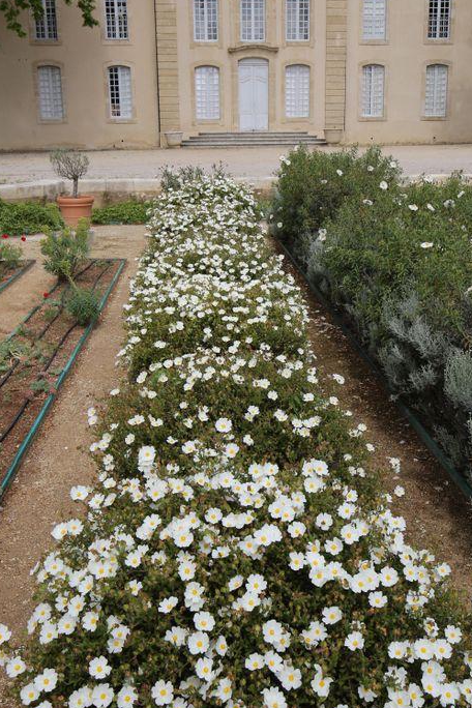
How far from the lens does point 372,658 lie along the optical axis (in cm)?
195

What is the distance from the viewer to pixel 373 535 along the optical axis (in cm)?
228

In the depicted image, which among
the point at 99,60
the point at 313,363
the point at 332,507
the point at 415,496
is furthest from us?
the point at 99,60

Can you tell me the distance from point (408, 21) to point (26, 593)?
2517 centimetres

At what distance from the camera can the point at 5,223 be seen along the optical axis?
959 cm

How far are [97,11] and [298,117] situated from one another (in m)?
7.89

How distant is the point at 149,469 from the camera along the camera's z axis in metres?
2.78

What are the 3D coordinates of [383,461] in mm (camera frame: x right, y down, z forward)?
(824, 592, 3795)

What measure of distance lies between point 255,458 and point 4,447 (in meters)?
1.77

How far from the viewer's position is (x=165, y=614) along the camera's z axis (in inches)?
81.6

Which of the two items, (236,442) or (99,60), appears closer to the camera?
(236,442)

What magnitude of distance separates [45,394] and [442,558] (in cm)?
274

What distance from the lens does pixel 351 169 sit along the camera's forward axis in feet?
24.9

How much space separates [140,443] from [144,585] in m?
1.13

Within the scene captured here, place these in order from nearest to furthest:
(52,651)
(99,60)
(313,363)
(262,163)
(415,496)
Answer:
(52,651) → (415,496) → (313,363) → (262,163) → (99,60)

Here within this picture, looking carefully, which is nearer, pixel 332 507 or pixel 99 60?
pixel 332 507

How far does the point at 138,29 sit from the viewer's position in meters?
22.8

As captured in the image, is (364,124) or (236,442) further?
(364,124)

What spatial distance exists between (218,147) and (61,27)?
6.84 m

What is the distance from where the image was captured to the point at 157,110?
23470mm

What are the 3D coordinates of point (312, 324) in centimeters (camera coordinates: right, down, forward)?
(67, -26, 589)

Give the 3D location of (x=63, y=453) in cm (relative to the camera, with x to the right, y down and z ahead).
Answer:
(-98, 56, 393)

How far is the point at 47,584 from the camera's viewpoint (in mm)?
2232
